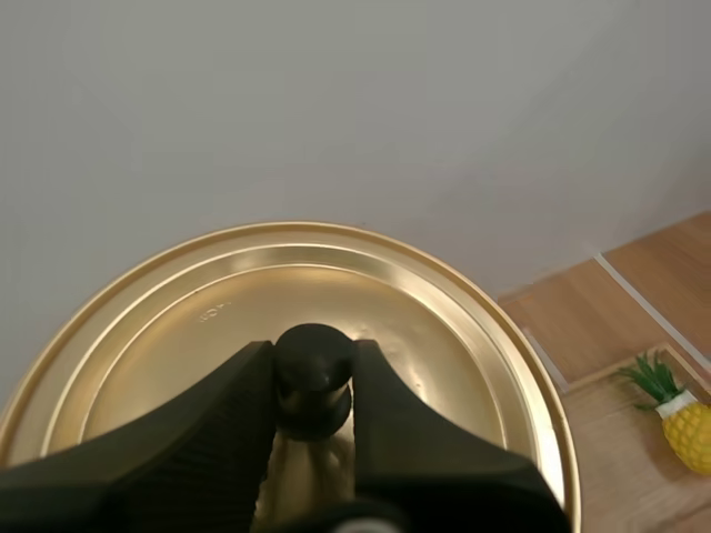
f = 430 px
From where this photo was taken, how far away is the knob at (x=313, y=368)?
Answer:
Maybe 4.6 in.
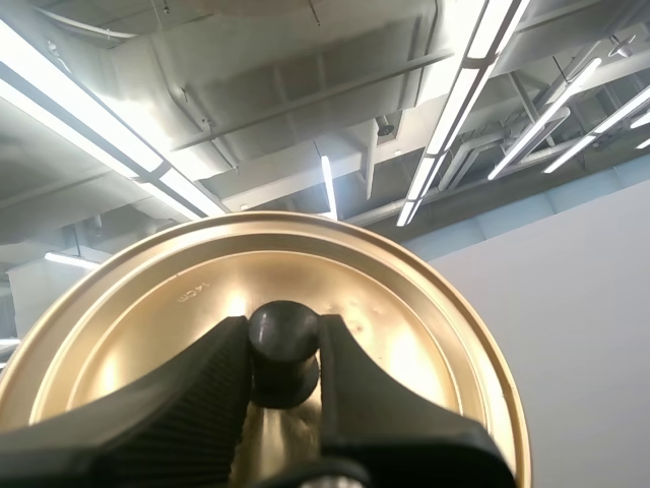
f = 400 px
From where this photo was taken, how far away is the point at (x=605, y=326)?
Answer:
Maybe 19.5 in.
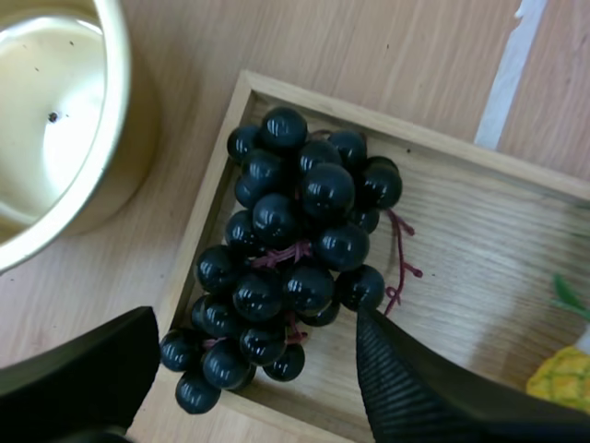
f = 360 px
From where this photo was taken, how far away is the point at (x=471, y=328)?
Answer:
Maybe 7.1 in.
